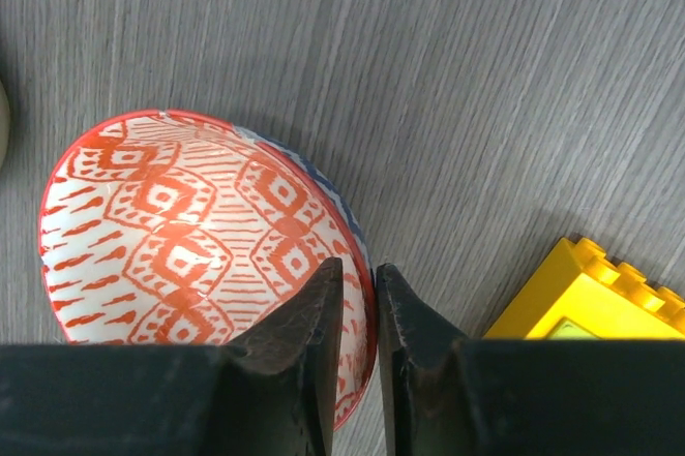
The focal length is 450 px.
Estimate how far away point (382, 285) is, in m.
0.122
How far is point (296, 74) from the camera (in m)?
0.166
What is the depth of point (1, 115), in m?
0.182
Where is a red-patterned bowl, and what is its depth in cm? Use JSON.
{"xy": [194, 218], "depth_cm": 16.0}
